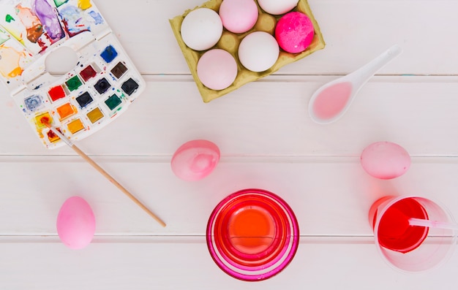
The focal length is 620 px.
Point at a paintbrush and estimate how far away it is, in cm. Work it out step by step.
Position in the image: (99, 168)
Opposite edges: (42, 118), (164, 225)
Size in the image = sqrt((164 - 42)**2 + (225 - 118)**2) = 162 px
Real size ~ 17.6 cm
Distance = focal length * real size / size in the image = 620 * 17.6 / 162 = 67.4 cm
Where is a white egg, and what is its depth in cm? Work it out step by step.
Position in the image: (201, 28)
Opposite edges: (188, 46), (215, 12)
Size in the image = sqrt((215 - 188)**2 + (46 - 12)**2) = 43 px
Real size ~ 4.5 cm
Distance = focal length * real size / size in the image = 620 * 4.5 / 43 = 64.9 cm
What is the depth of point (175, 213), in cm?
67.7
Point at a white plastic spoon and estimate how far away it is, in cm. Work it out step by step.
Position in the image: (345, 89)
Opposite edges: (312, 117), (399, 46)
Size in the image = sqrt((399 - 312)**2 + (117 - 46)**2) = 112 px
Real size ~ 12.2 cm
Distance = focal length * real size / size in the image = 620 * 12.2 / 112 = 67.5 cm
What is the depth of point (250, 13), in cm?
63.3
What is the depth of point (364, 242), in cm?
67.5
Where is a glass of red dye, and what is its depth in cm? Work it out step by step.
Position in the image: (252, 234)
Opposite edges: (210, 253), (295, 216)
Size in the image = sqrt((295 - 210)**2 + (253 - 216)**2) = 93 px
Real size ~ 9.4 cm
Distance = focal length * real size / size in the image = 620 * 9.4 / 93 = 62.7 cm
